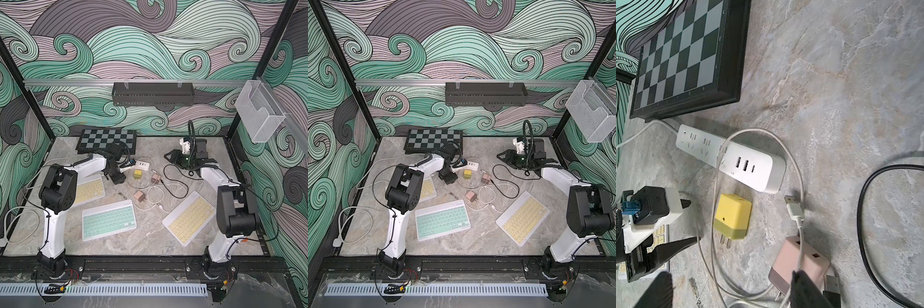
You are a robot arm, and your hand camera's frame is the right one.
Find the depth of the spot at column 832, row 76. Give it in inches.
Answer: about 10.2in
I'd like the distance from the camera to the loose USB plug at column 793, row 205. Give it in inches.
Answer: about 9.7in
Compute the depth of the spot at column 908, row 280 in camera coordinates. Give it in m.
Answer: about 0.198m
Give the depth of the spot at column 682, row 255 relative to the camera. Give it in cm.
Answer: about 37.8cm
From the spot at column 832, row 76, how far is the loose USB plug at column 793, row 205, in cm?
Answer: about 13.1cm
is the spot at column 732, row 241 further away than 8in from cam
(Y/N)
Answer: Y
